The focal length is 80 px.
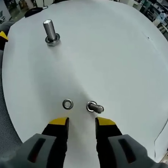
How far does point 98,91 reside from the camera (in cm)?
14.7

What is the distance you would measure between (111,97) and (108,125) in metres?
0.069

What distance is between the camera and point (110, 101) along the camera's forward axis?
0.474ft

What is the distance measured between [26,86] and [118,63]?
0.217m

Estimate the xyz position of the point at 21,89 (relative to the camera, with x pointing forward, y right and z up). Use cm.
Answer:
(13.4, -14.2, -1.3)

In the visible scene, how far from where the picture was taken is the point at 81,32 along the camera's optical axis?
181 millimetres

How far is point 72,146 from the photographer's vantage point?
0.118m

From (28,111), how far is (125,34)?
361mm

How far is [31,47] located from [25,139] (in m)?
0.242

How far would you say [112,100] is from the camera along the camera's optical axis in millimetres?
145

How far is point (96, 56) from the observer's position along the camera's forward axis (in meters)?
0.165

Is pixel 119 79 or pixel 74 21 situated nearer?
pixel 119 79

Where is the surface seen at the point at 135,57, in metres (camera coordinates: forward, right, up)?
(0.177, 0.148, 0.076)

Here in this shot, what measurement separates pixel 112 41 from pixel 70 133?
244mm

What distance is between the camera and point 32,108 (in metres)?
0.128

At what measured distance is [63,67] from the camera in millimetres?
152

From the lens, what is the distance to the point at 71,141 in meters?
0.120

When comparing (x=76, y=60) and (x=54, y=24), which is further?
(x=54, y=24)

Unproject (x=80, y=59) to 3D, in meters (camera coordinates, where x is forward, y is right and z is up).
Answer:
(0.160, -0.008, 0.052)

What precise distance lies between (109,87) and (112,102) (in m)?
0.031

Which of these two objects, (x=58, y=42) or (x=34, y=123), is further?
(x=58, y=42)
